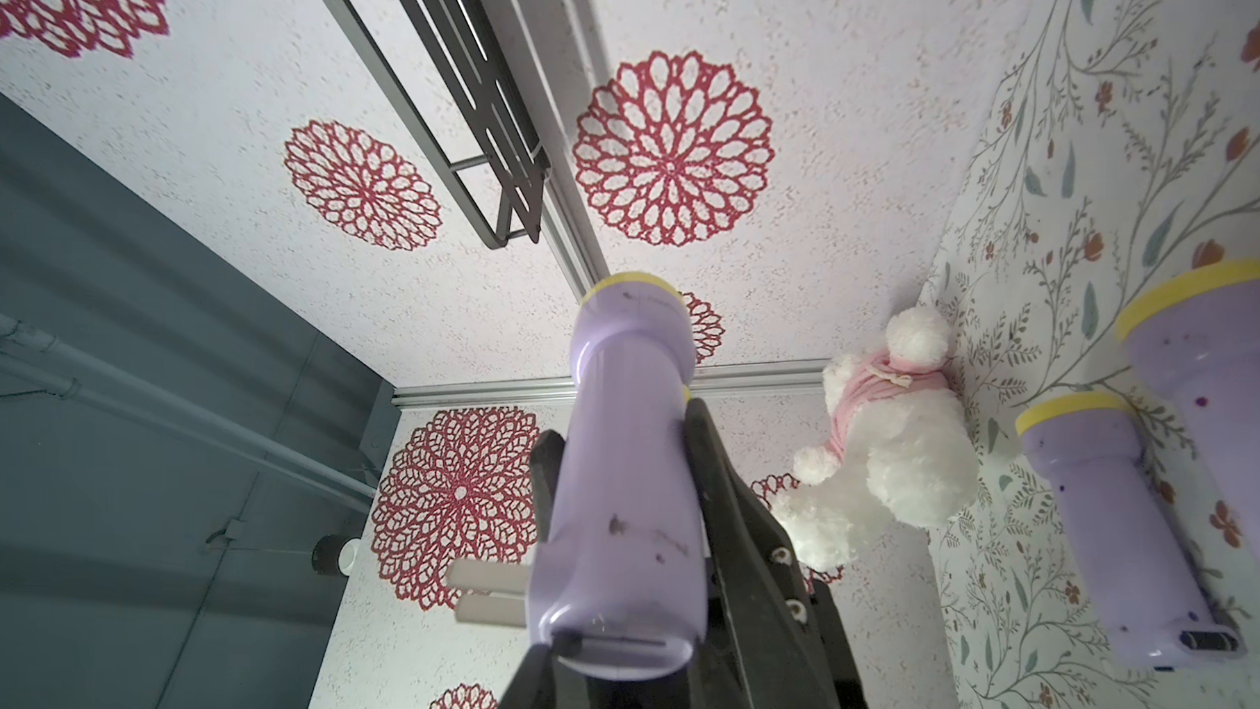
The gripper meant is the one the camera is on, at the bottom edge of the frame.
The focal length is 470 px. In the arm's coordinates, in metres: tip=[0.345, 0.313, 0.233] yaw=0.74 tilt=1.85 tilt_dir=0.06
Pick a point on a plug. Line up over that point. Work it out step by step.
Plug: at (619, 641)
Going straight down, the gripper lands at: (632, 675)
Offset right in the picture: about -0.009 m
Offset up in the picture: about -0.008 m, ignoring height (the point only appears above the landing spot because of the viewpoint)
Picture right, in the arm's axes = (cos(yaw), sin(yaw)) = (cos(0.74), sin(0.74)) = (0.738, 0.674)
Picture up, in the arm's axes = (-sin(yaw), cos(yaw)) = (-0.674, 0.738)
Move = offset right * picture right + offset up * picture up = -0.009 * (0.738, 0.674) + (-0.008) * (-0.674, 0.738) = (-0.001, -0.012) m
Goal = tip + move = (0.345, 0.313) + (-0.001, -0.012) = (0.344, 0.301) m
Distance to move = sqrt((-0.001)^2 + (-0.012)^2) = 0.012 m
Lined up already (within 0.02 m)? 0.012 < 0.02, so yes
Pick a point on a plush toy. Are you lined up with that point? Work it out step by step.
Plush toy: at (894, 463)
Going straight down, the gripper lands at: (632, 675)
Offset right in the picture: about 0.310 m
Offset up in the picture: about -0.062 m, ignoring height (the point only appears above the landing spot because of the viewpoint)
Picture right, in the arm's axes = (cos(yaw), sin(yaw)) = (cos(0.74), sin(0.74)) = (0.738, 0.674)
Picture up, in the arm's axes = (-sin(yaw), cos(yaw)) = (-0.674, 0.738)
Move = offset right * picture right + offset up * picture up = 0.310 * (0.738, 0.674) + (-0.062) * (-0.674, 0.738) = (0.271, 0.163) m
Goal = tip + move = (0.345, 0.313) + (0.271, 0.163) = (0.616, 0.476) m
Distance to move = sqrt(0.271^2 + 0.163^2) = 0.316 m
Lined up (within 0.02 m)? 0.316 >= 0.02, so no
